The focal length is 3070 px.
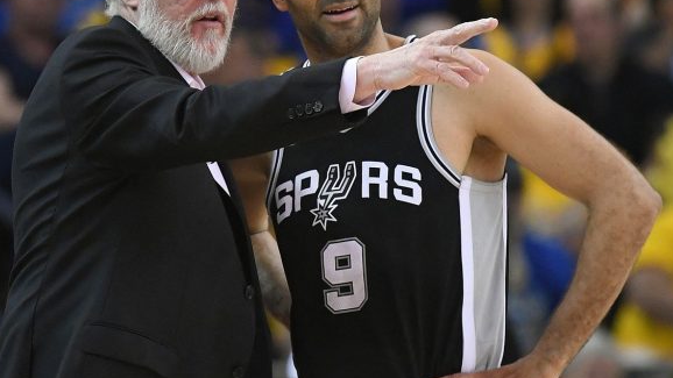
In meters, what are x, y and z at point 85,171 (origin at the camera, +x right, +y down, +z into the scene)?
(-0.62, -0.04, 7.53)

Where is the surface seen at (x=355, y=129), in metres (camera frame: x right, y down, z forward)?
(0.05, -0.16, 8.41)

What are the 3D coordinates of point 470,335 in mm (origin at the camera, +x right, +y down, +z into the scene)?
(362, 395, 8271)

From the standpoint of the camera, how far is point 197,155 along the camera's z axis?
704 centimetres

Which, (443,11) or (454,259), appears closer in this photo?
(454,259)

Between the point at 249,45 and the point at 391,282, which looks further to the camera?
the point at 249,45

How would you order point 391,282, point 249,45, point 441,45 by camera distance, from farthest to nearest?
point 249,45, point 391,282, point 441,45

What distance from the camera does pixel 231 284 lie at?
25.3 ft

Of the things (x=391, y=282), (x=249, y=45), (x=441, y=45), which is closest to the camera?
(x=441, y=45)

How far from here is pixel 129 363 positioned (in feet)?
24.0

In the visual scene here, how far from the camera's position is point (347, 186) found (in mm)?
8298

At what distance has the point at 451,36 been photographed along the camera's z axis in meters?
6.85

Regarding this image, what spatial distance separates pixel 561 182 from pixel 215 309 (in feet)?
3.82

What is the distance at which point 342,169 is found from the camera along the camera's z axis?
27.4ft

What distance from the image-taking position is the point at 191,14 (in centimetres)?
793

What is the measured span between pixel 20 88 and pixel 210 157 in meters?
10.4

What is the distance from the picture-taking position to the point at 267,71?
58.8ft

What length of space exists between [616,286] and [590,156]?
1.34 feet

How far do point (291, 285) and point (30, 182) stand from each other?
1.05 metres

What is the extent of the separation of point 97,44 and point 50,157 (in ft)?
1.03

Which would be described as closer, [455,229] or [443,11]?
[455,229]

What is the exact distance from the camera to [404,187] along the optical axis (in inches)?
322

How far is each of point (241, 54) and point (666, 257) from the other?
2.90 meters
